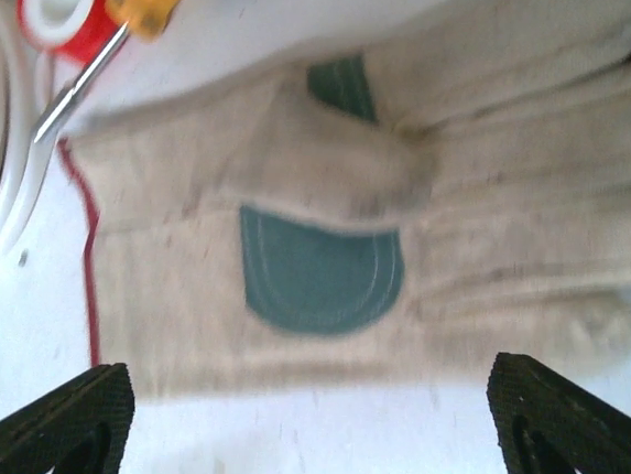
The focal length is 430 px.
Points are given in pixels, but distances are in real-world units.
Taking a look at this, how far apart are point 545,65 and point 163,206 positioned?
0.17 metres

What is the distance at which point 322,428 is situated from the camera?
0.18 m

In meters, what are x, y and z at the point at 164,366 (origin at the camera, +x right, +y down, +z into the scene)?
(-0.068, 0.058, 0.190)

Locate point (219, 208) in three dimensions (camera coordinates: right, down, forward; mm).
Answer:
(-43, -13, 190)

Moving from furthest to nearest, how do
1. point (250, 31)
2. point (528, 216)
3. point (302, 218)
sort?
point (250, 31) → point (302, 218) → point (528, 216)

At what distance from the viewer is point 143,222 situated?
0.678 feet

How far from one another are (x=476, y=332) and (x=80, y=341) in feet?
0.62

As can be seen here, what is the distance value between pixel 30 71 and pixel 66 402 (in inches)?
8.31

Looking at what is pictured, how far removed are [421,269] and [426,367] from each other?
41mm

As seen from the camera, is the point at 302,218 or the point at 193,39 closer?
the point at 302,218

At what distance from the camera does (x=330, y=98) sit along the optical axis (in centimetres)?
17.1

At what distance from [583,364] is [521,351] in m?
0.02

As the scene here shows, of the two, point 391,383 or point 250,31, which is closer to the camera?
point 391,383

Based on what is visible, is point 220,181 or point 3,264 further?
point 3,264

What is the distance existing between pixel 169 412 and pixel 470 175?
0.555 ft

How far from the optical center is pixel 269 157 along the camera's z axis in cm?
16.4

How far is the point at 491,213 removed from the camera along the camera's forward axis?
151 mm

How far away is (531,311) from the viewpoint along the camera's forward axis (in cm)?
14.3

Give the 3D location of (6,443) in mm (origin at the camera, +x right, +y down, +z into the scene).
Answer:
(-46, 30, 61)

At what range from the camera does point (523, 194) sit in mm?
148

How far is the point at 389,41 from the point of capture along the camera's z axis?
0.17m

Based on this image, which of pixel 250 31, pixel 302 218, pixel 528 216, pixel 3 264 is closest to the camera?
pixel 528 216

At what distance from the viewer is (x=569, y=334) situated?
142mm
